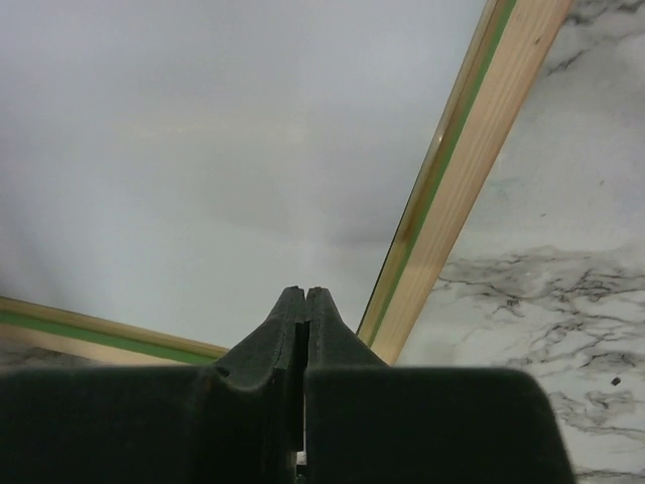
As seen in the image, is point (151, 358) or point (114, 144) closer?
point (114, 144)

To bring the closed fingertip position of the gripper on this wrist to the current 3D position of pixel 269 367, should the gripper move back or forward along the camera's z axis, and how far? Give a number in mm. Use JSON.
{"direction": "back", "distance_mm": 74}

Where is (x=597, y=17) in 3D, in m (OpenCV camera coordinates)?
(0.086, -0.072, 0.124)

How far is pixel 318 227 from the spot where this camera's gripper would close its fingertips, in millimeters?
40

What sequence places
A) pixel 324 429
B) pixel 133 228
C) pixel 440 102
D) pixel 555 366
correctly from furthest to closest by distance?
pixel 555 366 → pixel 133 228 → pixel 440 102 → pixel 324 429

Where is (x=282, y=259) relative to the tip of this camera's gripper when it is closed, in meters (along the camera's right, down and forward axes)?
(-0.014, -0.012, 0.041)

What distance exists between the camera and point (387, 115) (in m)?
0.147

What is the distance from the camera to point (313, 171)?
6.40 inches

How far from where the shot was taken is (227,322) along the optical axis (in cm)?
21.8

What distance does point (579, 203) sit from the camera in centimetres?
16.0

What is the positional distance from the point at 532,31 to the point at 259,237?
0.129 metres

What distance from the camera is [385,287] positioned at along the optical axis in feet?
0.596

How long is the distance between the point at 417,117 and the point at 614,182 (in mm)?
83

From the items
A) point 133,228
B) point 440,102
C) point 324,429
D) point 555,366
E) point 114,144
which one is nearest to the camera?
point 324,429

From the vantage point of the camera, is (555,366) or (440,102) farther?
(555,366)

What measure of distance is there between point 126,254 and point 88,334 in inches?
2.44

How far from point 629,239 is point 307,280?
0.470 ft

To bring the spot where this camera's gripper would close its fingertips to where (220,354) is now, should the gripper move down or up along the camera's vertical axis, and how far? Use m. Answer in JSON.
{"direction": "down", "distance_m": 0.044}

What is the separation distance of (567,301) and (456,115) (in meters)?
0.115

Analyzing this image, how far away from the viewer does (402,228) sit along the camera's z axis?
0.170 m

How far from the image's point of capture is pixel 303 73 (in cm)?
14.1

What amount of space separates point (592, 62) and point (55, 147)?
208mm

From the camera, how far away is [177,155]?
0.164m

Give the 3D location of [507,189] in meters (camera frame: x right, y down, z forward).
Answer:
(0.074, -0.022, 0.160)

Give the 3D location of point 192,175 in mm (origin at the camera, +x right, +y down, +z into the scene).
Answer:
(-56, -29, 168)

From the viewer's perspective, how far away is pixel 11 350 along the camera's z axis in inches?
9.82

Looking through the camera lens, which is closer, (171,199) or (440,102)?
(440,102)
